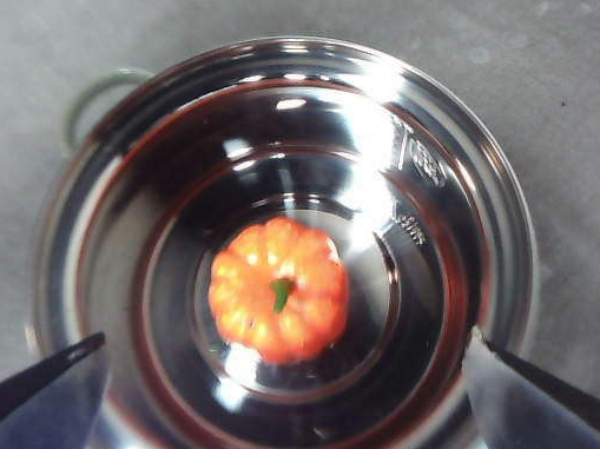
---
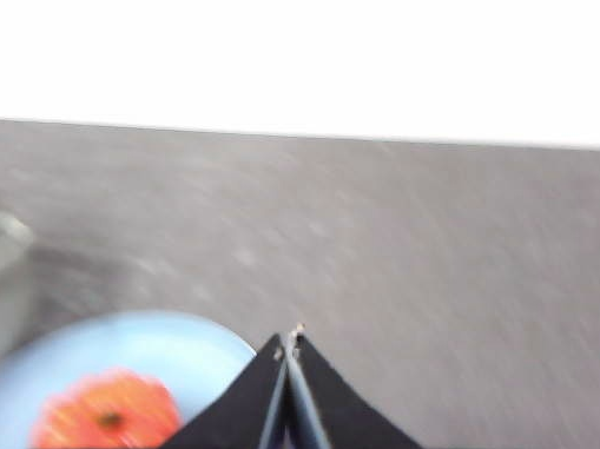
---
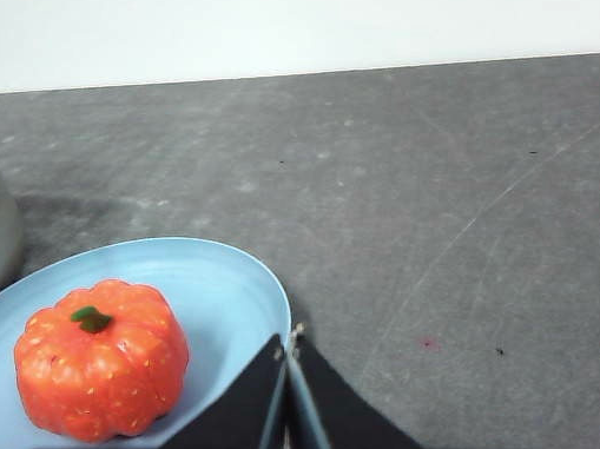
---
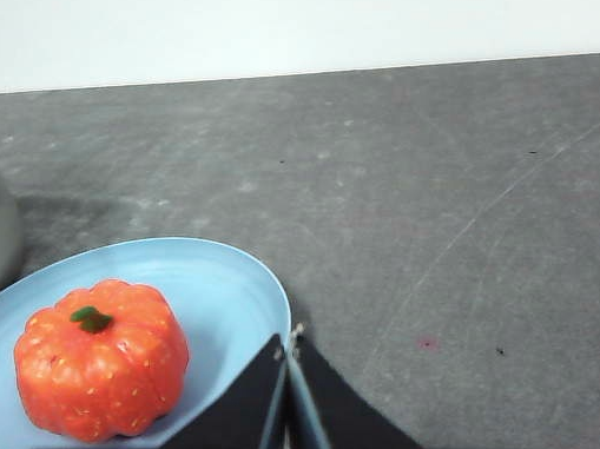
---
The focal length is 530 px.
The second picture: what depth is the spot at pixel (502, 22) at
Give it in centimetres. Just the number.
65.9
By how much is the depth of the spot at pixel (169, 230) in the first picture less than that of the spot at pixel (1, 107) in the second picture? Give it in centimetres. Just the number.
53.2
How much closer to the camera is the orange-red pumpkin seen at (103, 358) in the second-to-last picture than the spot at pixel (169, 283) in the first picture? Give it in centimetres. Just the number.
8.4
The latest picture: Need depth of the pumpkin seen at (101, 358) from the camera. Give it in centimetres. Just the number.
23.0
